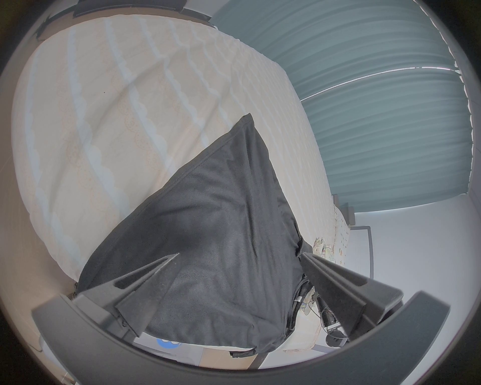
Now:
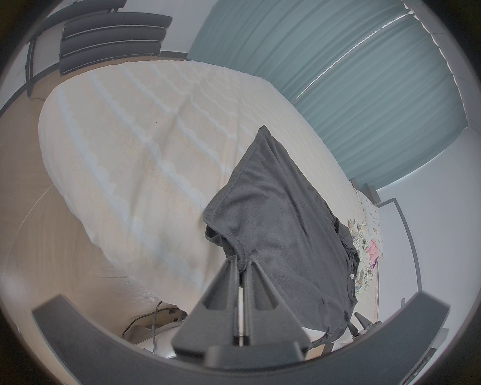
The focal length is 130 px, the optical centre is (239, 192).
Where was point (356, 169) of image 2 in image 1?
[342, 186]
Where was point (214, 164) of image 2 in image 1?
[155, 157]
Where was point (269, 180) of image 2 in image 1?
[229, 186]
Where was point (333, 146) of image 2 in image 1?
[327, 157]
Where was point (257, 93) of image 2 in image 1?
[264, 77]
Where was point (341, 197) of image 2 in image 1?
[316, 213]
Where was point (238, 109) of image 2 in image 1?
[226, 88]
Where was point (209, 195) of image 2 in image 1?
[134, 199]
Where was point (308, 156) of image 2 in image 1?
[295, 163]
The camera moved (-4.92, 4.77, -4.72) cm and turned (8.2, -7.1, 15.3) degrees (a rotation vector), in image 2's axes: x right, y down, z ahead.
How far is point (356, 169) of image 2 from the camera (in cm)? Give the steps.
Same point in image 1: (342, 186)
Lens distortion: too large to triangulate
Depth by eye ~ 135.3 cm
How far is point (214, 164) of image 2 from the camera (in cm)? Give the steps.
Same point in image 1: (155, 157)
Lens distortion: too large to triangulate
Depth by eye ~ 20.1 cm
